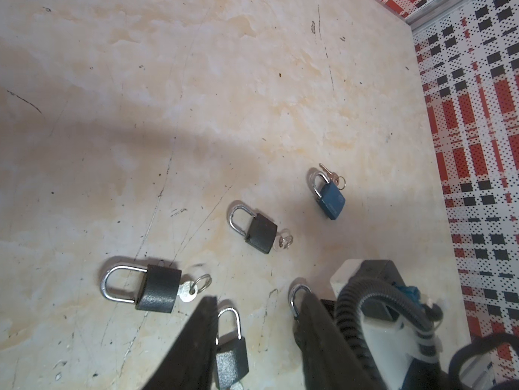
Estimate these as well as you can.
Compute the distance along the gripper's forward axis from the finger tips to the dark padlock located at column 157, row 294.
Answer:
Roughly 79 mm.
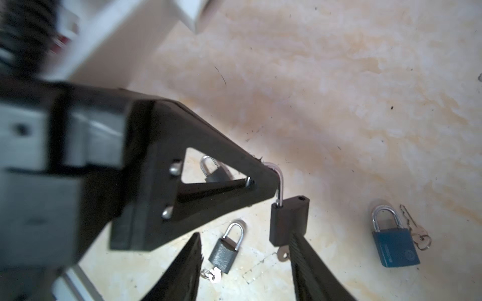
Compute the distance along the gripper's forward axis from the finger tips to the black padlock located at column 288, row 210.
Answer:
Roughly 21 mm.
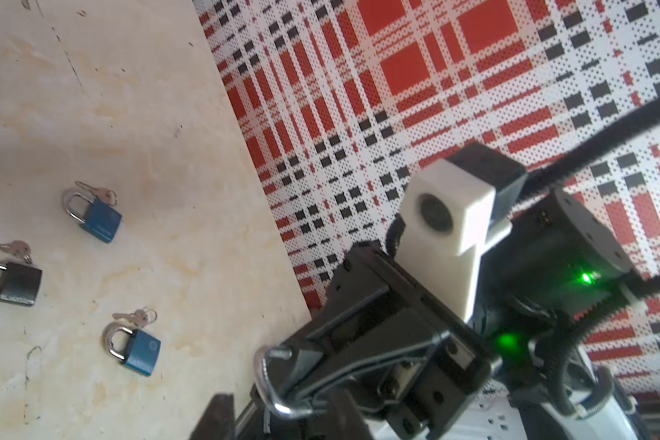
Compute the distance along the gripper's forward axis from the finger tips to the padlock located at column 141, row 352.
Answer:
Roughly 221 mm.
